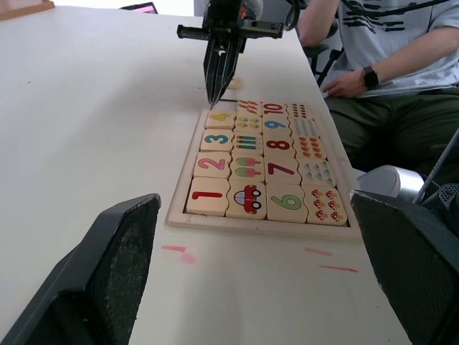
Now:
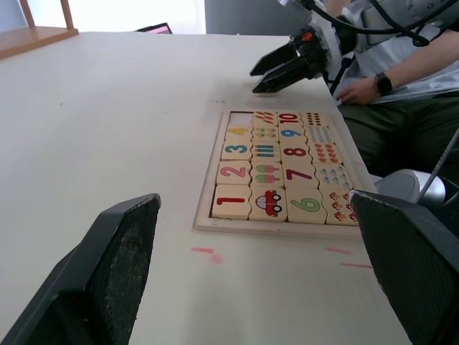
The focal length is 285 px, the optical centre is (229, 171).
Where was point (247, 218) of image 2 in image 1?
[224, 215]
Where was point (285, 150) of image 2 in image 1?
[268, 142]
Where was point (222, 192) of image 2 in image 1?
[199, 185]
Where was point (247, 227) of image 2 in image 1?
[223, 224]
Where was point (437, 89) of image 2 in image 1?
[422, 86]
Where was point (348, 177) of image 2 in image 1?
[332, 174]
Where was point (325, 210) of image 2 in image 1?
[307, 209]
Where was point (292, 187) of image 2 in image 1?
[273, 183]
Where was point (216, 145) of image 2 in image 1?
[195, 135]
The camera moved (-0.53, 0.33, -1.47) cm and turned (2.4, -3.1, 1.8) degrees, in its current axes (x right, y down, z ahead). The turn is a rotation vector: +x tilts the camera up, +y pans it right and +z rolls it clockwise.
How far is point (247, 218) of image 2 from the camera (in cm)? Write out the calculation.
In image 1: (224, 215)
Lens distortion: small
Corrected for the turn = (224, 215) rotated by (-2.4, 3.1, -1.8) degrees = (241, 227)
Disparity in y = 227 - 218 = 9 px, too small to triangulate
Estimated depth ≈ 20.9 cm
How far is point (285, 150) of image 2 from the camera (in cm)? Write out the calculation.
In image 1: (268, 142)
Lens distortion: small
Corrected for the turn = (268, 142) rotated by (-2.4, 3.1, -1.8) degrees = (283, 152)
Disparity in x = 283 - 285 = -2 px, too small to triangulate
Estimated depth ≈ 27.9 cm
